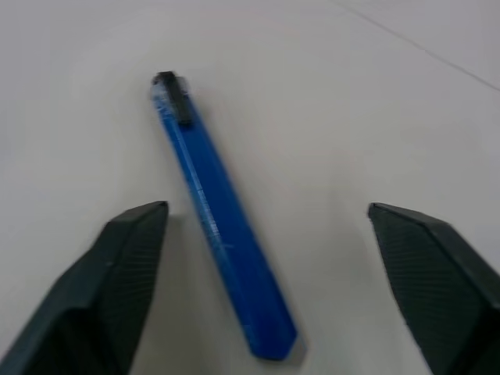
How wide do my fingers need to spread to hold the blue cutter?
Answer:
14 millimeters
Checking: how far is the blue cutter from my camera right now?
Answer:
98 millimeters
